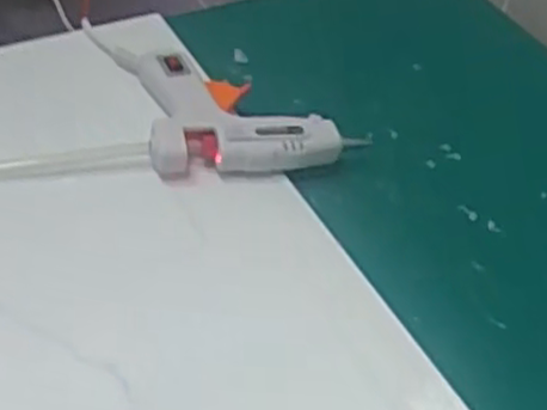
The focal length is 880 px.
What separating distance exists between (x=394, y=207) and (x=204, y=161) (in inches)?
4.97

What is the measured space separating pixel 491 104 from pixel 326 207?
0.233 metres

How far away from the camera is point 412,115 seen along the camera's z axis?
73.7cm

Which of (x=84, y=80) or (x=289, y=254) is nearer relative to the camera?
(x=289, y=254)

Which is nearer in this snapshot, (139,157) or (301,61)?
(139,157)

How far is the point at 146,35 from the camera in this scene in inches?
23.71

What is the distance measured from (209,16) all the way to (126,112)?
18.2cm

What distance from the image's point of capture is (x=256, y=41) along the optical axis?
0.705 metres

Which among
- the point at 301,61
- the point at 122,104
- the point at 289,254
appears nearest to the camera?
the point at 289,254

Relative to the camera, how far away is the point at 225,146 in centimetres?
53.6

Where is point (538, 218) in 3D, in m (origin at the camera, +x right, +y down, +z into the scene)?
(0.167, 0.008, 0.569)

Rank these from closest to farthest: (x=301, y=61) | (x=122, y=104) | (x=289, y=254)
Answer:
(x=289, y=254) → (x=122, y=104) → (x=301, y=61)

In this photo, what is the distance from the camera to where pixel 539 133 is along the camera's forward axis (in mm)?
741

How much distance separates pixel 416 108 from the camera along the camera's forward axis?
28.69 inches

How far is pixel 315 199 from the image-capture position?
21.97 inches

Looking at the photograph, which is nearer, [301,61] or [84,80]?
[84,80]

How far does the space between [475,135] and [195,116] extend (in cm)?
30.8

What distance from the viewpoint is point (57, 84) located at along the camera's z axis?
58.3 cm

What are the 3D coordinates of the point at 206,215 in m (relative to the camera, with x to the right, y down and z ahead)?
(-0.040, 0.006, 0.523)

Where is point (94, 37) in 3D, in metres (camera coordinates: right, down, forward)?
(-0.127, -0.119, 0.616)

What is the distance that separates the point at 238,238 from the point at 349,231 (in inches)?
3.21

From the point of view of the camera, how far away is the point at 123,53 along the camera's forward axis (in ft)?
1.965

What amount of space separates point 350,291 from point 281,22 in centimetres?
28.5
